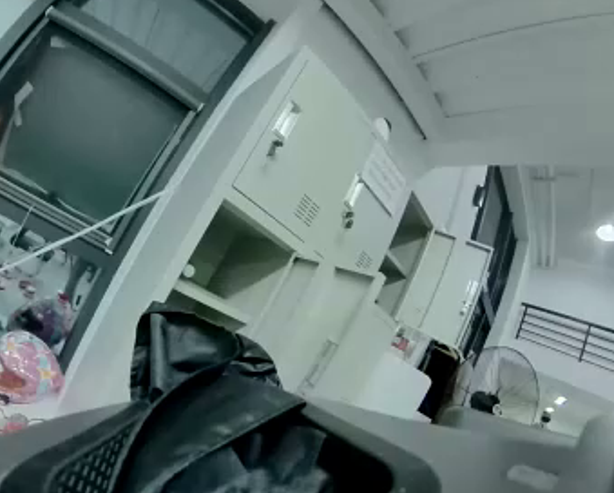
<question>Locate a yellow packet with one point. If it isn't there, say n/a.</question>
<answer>n/a</answer>
<question>Find any fabric and give the pixel. If it isn't there, say n/a.</question>
<answer>(238, 475)</answer>
<question>Please tell me the depth of the point at (67, 347) as seen from the camera. Report lengths in cm. Round it. Spell it out.</question>
<answer>eighty-four centimetres</answer>
